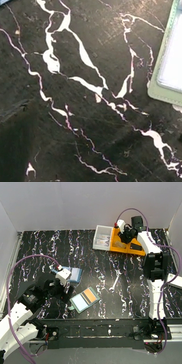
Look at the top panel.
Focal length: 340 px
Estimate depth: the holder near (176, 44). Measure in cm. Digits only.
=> 26.1
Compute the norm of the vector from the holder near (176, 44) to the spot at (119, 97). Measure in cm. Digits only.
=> 6.4
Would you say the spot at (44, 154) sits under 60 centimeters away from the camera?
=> yes
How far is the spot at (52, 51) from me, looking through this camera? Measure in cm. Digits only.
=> 29.0
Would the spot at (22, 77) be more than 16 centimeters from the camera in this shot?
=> yes
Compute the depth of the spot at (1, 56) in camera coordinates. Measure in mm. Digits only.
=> 296
